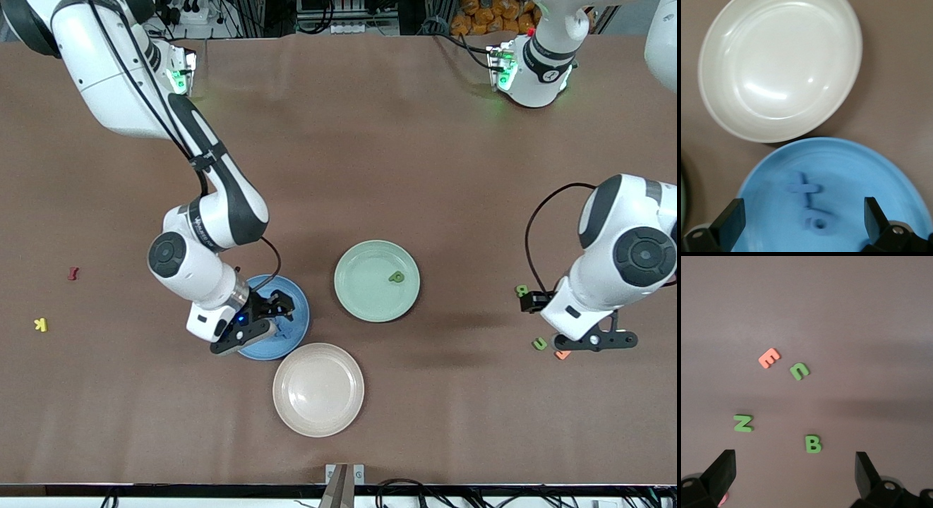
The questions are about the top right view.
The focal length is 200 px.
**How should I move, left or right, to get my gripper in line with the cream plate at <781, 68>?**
left

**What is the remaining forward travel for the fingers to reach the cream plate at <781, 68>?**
10.6 cm

